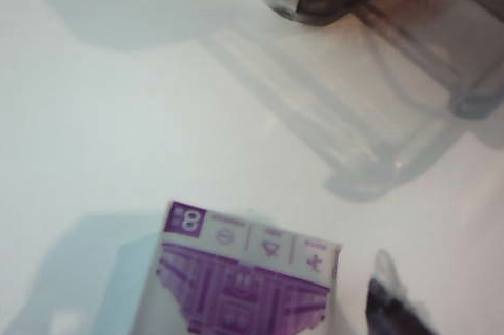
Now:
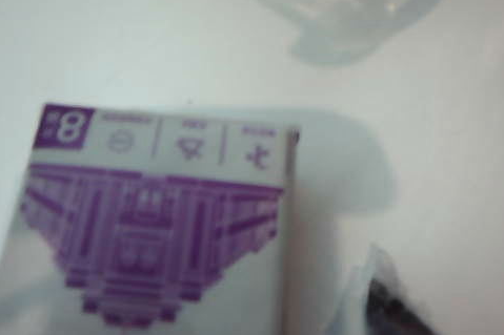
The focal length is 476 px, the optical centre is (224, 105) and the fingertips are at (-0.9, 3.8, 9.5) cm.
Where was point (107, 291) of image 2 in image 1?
out of view
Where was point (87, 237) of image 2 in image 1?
[202, 300]
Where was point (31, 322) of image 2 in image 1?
out of view
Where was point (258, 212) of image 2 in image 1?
[314, 301]
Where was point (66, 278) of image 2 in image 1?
[188, 326]
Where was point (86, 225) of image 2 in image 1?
[201, 291]
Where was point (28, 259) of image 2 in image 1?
[161, 309]
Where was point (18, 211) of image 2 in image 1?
[153, 274]
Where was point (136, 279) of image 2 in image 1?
[233, 334]
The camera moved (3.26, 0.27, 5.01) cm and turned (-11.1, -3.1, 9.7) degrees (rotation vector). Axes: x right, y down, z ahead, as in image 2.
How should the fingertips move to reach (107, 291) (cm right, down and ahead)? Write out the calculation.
Match in image 1: out of view, so can't triangulate
Depth ≈ 8.3 cm
Right of the camera = (x − centre x) × depth ÷ focal length = (107 − 224) × 8.3 ÷ 476 = -2.0 cm
Down from the camera = (y − centre y) × depth ÷ focal length = (291 − 105) × 8.3 ÷ 476 = 3.2 cm
From the fingertips = (right, down, depth) − fingertips = (-2.0, 3.2, 8.3) − (-0.9, 3.8, 9.5) = (-1.1, -0.6, -1.2) cm
If I closed now, would that point be between the fingertips? maybe
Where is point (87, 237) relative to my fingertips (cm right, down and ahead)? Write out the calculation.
Match in image 1: (202, 300)
Lens distortion: small
Without the rotation = (202, 300) rotated by (11.1, 3.1, -9.7) degrees = (252, 198)
Shift in x = 252 − 87 = 165 px
Pixels from centre = 252 − 224 = 28 px
Depth = (focal length × move right − pixels from centre × move ahead) ÷ shift = (476 × 3.26 − 28 × 5.01) ÷ 165 = (1551.76 − 140.28) ÷ 165 = 1411.48 ÷ 165 = 8.6 cm
Right of the camera = (x − centre x) × depth ÷ focal length = (87 − 224) × 8.6 ÷ 476 = -2.5 cm
Down from the camera = (y − centre y) × depth ÷ focal length = (237 − 105) × 8.6 ÷ 476 = 2.4 cm
From the fingertips = (right, down, depth) − fingertips = (-2.5, 2.4, 8.6) − (-0.9, 3.8, 9.5) = (-1.6, -1.4, -0.9) cm
If I closed now, would that point be between the fingertips? maybe
